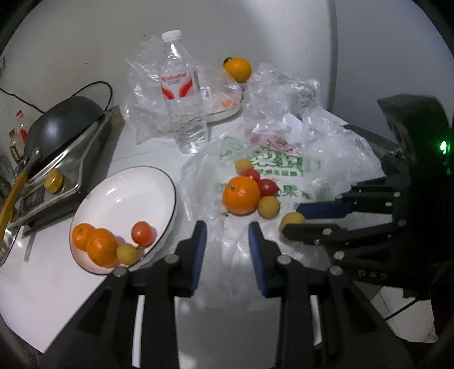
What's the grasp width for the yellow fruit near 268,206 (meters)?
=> approximately 0.026 meters
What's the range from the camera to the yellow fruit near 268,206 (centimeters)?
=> approximately 18.9 centimeters
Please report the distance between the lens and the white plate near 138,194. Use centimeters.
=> approximately 24.3 centimeters
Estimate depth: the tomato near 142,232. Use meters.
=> approximately 0.167 meters
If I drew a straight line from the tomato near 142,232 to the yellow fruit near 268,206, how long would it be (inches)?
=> approximately 5.6 inches
